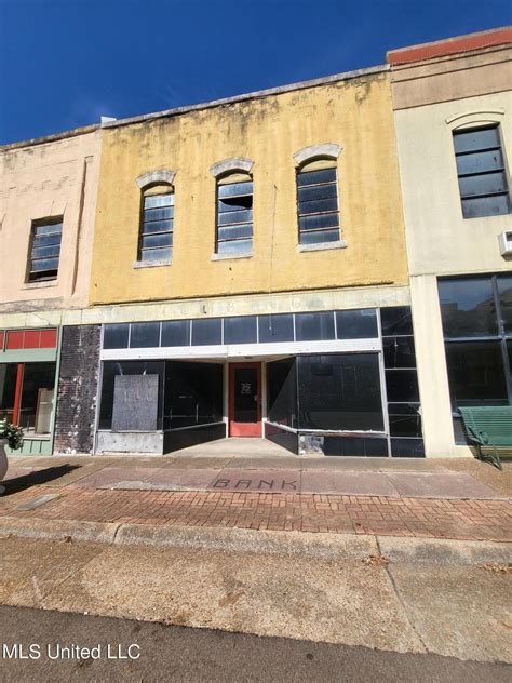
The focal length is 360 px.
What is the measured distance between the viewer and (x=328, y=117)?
942 centimetres

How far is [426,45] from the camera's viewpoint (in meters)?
9.28

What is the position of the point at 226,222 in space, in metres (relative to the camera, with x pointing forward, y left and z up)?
(9.86, 0.82, 3.28)

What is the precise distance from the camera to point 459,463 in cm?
723

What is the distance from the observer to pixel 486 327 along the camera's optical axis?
7.98 meters

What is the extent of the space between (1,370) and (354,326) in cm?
1008

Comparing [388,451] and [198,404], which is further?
[198,404]

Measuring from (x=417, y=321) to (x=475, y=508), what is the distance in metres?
4.38

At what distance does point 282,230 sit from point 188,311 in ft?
10.5

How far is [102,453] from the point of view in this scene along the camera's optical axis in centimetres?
927

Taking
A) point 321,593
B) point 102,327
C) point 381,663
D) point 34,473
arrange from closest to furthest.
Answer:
1. point 381,663
2. point 321,593
3. point 34,473
4. point 102,327

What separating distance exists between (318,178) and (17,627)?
9.92m

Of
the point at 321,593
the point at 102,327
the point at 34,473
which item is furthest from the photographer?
the point at 102,327

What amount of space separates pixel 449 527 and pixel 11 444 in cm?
758

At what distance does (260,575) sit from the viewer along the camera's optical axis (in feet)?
11.9

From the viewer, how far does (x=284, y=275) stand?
9.02m

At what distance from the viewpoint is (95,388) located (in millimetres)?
9641

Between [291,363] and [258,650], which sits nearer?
[258,650]

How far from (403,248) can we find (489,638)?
7.55 m

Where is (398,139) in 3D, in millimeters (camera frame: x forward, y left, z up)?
(8969, -3545, 5028)

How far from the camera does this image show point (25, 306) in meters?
10.6

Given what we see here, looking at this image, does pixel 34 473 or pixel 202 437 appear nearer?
pixel 34 473

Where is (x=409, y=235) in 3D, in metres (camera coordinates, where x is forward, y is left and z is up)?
(8.56, -3.67, 2.54)
